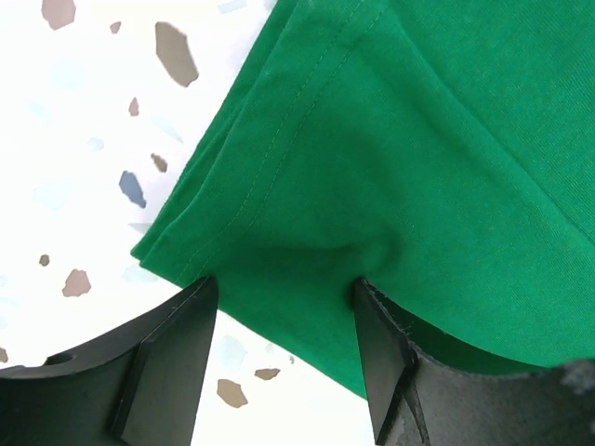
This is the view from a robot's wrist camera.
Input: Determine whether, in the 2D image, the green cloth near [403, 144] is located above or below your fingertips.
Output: above
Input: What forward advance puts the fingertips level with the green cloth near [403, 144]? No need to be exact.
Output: 26 mm
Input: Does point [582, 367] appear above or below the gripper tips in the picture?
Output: below
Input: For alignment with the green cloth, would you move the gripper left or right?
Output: right
